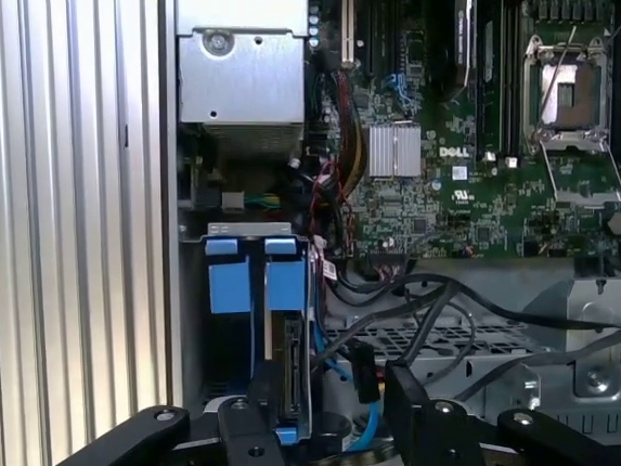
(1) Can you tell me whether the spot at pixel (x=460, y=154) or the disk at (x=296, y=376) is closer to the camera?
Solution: The disk at (x=296, y=376)
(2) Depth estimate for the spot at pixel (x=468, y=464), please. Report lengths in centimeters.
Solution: ~8.5 cm
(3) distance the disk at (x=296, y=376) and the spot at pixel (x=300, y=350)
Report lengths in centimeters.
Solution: ~1.5 cm
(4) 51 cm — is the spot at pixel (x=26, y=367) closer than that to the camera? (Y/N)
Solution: Y
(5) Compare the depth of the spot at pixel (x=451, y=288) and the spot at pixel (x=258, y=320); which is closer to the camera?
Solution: The spot at pixel (x=258, y=320)
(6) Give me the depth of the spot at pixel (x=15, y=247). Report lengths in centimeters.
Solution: ~35.5 cm
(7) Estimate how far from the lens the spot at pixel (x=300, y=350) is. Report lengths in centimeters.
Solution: ~23.8 cm
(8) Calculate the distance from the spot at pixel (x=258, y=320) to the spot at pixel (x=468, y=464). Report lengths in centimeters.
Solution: ~18.6 cm
